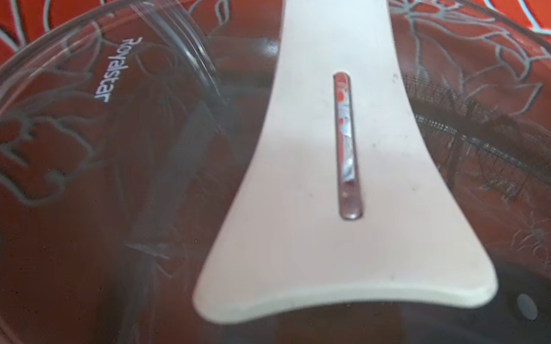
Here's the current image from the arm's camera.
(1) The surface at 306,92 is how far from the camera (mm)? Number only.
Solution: 162
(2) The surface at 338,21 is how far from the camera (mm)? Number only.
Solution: 182
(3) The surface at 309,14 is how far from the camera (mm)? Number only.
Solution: 186
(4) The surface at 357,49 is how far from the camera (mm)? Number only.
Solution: 171
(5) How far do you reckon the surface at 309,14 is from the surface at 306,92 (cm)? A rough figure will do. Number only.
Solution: 4
